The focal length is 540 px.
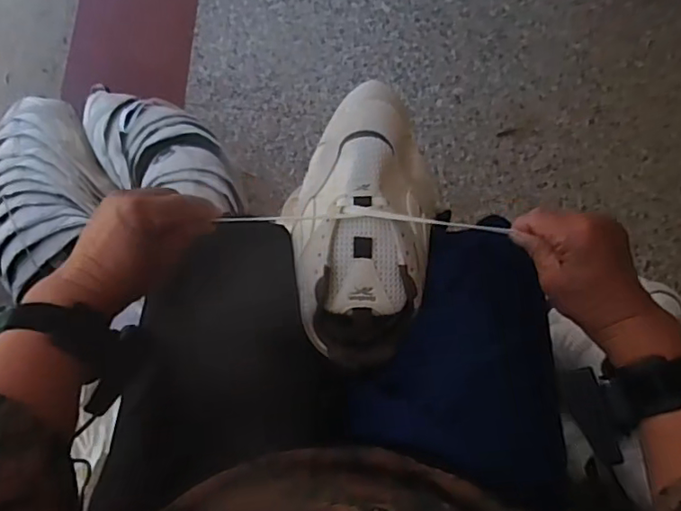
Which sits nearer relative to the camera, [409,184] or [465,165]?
[409,184]

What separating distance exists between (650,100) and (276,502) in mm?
1103

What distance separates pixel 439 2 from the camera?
112.4 cm

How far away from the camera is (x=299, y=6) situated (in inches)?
42.45

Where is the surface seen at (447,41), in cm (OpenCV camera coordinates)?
(20.2, -40.6, 108.8)

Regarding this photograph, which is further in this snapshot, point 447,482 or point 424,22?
point 424,22

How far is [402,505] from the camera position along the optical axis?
1.161 ft

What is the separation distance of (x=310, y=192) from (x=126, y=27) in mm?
757

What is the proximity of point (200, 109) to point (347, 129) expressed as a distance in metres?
0.59

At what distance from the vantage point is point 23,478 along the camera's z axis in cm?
29.3

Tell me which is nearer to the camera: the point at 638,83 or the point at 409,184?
the point at 409,184

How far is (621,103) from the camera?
3.599 feet

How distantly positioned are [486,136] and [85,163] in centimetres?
69.1

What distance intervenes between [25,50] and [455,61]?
2.632 ft

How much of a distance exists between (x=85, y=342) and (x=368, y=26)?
0.89m

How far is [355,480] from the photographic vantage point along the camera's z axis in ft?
1.24

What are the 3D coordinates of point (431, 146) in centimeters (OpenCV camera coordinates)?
(16.1, -19.4, 100.8)

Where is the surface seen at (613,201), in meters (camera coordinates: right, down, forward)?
(0.494, -0.095, 1.025)

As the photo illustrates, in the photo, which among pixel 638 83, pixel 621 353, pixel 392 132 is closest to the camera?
pixel 621 353

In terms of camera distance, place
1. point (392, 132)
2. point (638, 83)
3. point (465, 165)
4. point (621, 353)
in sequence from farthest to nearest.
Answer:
point (638, 83) > point (465, 165) > point (392, 132) > point (621, 353)

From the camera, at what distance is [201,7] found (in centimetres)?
106.0

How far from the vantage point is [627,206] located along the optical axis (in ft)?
3.37

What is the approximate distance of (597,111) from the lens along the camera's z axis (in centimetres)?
108.3
